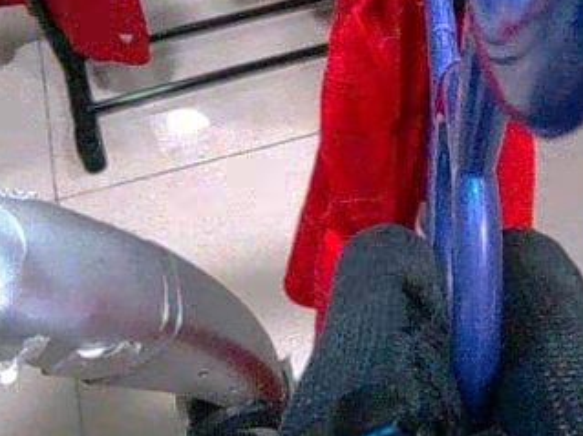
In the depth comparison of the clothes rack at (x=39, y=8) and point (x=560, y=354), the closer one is point (x=560, y=354).
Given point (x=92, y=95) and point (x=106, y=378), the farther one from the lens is point (x=92, y=95).
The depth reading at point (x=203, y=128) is 127 cm.
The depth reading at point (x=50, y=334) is 41 cm.
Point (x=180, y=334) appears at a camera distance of 49 cm.
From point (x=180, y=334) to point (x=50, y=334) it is 10 cm.
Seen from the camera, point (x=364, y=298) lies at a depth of 7 cm.
